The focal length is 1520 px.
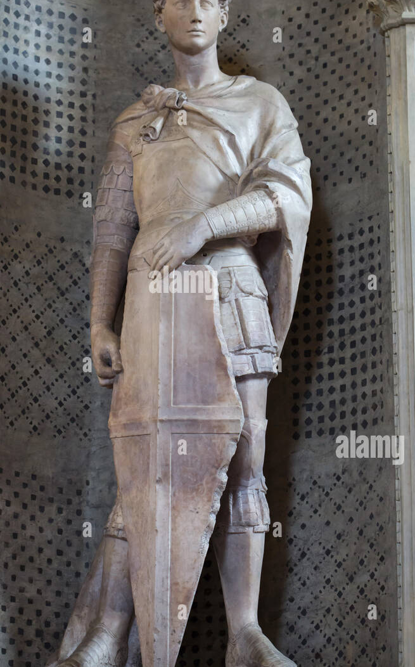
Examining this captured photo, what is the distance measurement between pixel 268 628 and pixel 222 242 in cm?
261

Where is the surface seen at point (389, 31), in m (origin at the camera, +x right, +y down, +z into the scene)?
(1.09, -1.81, 9.09)

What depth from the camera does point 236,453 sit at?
8.15 meters

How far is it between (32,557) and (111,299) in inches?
71.1

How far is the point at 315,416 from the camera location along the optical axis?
9.58 meters

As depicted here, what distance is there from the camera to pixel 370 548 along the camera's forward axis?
29.4 feet

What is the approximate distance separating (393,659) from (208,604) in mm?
1485

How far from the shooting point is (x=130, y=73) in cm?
1020

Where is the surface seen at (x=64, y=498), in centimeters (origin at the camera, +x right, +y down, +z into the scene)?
(-90, 104, 956)

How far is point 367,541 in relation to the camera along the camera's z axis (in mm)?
8987

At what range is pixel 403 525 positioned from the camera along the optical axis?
8.48 m

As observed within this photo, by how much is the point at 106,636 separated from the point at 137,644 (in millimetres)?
307

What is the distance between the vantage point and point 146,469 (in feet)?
25.6

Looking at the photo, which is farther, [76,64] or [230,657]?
[76,64]

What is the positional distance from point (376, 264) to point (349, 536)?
1655 millimetres

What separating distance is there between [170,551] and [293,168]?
7.28 ft

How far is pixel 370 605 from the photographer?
8898 mm

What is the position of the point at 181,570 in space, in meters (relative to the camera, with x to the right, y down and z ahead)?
(-0.13, 1.19, 7.68)

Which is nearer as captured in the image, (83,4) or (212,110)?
(212,110)

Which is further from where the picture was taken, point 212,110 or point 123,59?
point 123,59

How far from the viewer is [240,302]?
321 inches
